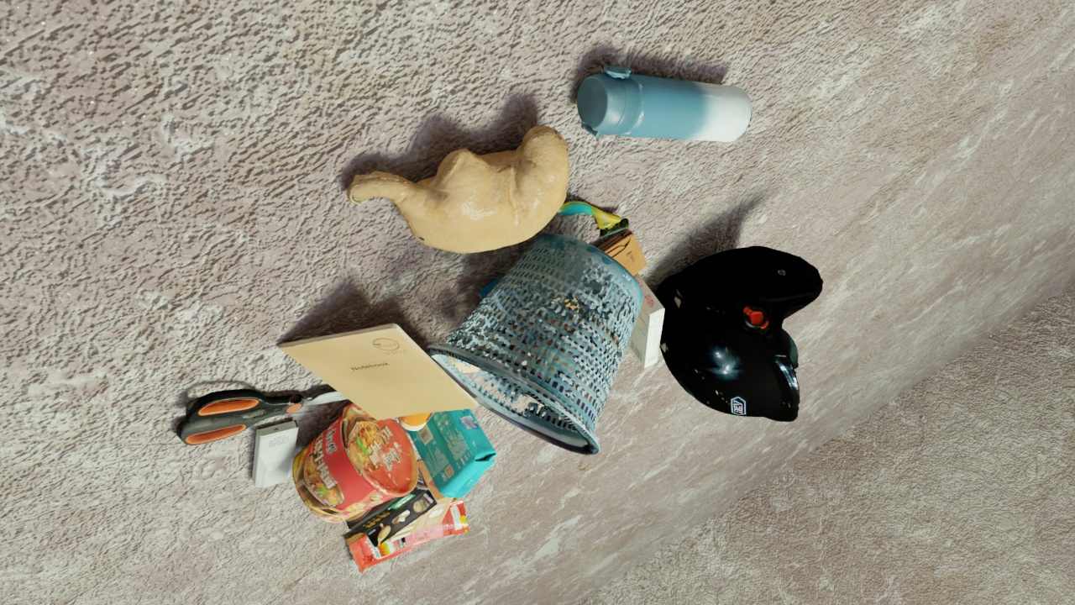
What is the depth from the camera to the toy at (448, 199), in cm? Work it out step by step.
Opposite edges: (351, 201), (566, 142)
Real size across the line of sight ≈ 22.0 cm
Size in the image = √((566 - 351)² + (201 - 142)²) = 223 px
Focal length ≈ 770 px
Distance from the camera = focal length · real size / size in the image = 770 · 22.0 / 223 = 76.0 cm
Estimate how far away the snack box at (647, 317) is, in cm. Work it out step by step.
Opposite edges: (650, 289), (643, 368)
Real size across the line of sight ≈ 11.8 cm
Size in the image = √((650 - 643)² + (368 - 289)²) = 79 px
Distance from the camera = focal length · real size / size in the image = 770 · 11.8 / 79 = 115.0 cm
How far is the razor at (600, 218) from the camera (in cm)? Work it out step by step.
Opposite edges: (564, 203), (626, 229)
Real size across the line of sight ≈ 8.1 cm
Size in the image = √((626 - 564)² + (229 - 203)²) = 67 px
Distance from the camera = focal length · real size / size in the image = 770 · 8.1 / 67 = 93.1 cm
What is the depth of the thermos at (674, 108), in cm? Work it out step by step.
Opposite edges: (575, 101), (751, 106)
Real size across the line of sight ≈ 18.6 cm
Size in the image = √((751 - 575)² + (106 - 101)²) = 176 px
Distance from the camera = focal length · real size / size in the image = 770 · 18.6 / 176 = 81.4 cm
